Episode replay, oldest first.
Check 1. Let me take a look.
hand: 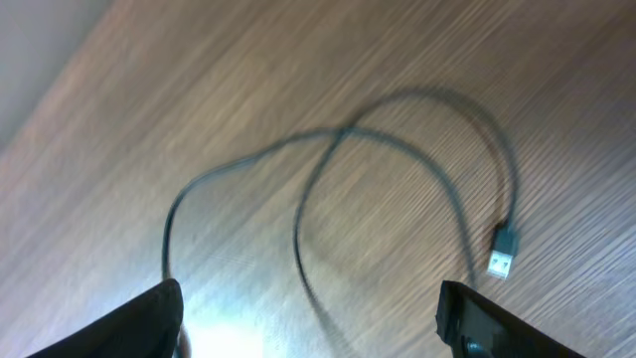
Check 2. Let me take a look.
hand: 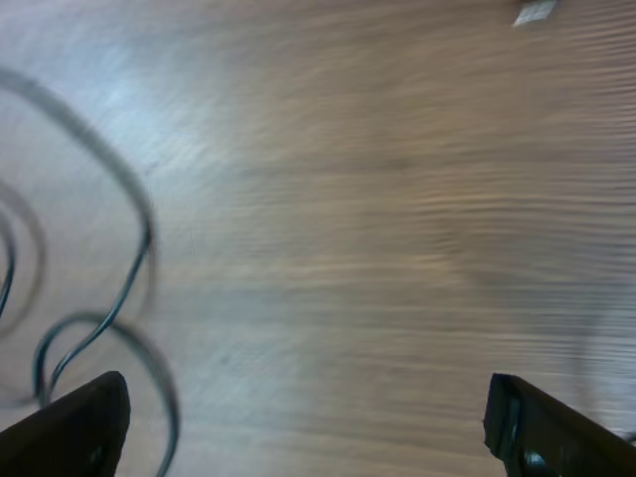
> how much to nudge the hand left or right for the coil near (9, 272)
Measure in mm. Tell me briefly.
Probably 172 mm left.
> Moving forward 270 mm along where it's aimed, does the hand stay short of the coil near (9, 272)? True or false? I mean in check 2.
false
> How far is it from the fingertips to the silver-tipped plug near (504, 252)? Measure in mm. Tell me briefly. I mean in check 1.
My estimate: 171 mm.
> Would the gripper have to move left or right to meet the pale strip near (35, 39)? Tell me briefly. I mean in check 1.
I'm going with left.
